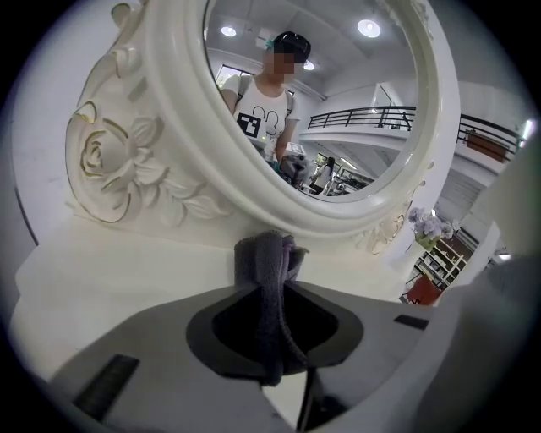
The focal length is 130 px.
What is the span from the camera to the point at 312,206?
0.146 metres

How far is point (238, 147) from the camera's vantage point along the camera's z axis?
0.302 feet

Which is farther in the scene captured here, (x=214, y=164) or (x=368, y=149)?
(x=368, y=149)

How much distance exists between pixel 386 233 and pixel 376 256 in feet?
0.392

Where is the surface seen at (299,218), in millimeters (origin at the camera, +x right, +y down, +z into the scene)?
(33, 2, 146)

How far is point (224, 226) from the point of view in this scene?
0.141 m

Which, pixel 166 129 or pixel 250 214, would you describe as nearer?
pixel 166 129

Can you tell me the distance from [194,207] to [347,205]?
213 mm

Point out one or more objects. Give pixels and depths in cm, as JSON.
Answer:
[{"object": "cloth", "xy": [268, 263], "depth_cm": 10.8}]

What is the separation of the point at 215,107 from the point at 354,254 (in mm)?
358

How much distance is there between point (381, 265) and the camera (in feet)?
0.992

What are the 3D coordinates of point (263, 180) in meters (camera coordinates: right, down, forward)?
(-0.007, -0.032, 0.111)

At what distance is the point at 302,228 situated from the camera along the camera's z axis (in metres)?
0.159

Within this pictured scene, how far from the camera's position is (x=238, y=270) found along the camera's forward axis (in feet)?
0.374

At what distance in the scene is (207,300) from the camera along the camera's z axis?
0.066 metres

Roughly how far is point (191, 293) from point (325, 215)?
0.174m

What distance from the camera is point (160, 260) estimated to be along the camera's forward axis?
0.110 m

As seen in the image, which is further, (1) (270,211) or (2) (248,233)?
(2) (248,233)
